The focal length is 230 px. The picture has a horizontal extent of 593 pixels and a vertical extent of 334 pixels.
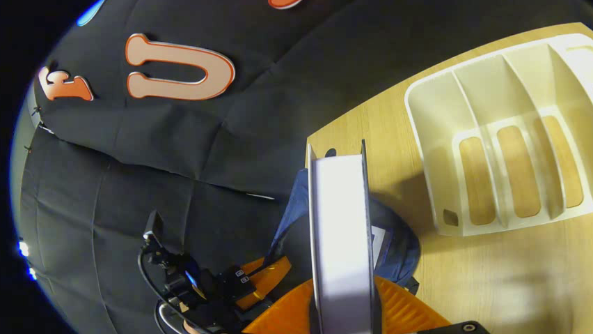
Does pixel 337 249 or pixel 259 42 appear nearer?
pixel 337 249

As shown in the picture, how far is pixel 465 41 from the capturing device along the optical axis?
31.7cm

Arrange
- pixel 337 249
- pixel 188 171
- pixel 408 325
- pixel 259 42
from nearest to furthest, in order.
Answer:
pixel 408 325
pixel 337 249
pixel 259 42
pixel 188 171

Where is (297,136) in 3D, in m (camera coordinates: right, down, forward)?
(0.002, -0.130, 0.834)

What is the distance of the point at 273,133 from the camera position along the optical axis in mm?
805

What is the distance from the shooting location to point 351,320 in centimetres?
10.0

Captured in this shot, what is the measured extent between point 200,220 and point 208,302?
2.078ft

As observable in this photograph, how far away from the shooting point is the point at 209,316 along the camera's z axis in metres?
0.224

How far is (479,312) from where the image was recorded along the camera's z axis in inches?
8.06

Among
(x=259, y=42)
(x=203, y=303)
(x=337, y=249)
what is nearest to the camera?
(x=337, y=249)

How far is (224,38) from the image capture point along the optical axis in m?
0.364

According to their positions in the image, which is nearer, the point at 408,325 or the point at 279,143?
the point at 408,325

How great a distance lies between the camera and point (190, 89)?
54.3 centimetres

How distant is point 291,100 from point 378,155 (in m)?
0.301

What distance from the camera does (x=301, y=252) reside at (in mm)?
338

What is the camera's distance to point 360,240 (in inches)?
4.64

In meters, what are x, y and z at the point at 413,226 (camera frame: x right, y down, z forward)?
(0.236, 0.138, 0.397)

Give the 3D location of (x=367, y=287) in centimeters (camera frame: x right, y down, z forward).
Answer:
(3.8, 7.8, 10.6)

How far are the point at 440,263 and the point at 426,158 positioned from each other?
0.789 feet

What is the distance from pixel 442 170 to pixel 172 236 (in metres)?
0.895

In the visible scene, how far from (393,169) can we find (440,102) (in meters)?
0.242

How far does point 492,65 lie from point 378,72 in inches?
12.85

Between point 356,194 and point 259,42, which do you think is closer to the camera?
point 356,194
